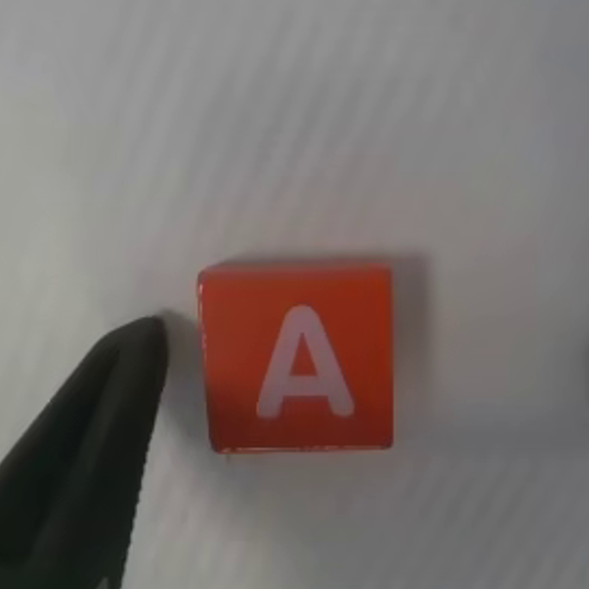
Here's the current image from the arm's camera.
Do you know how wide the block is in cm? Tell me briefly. 2.9 cm wide.
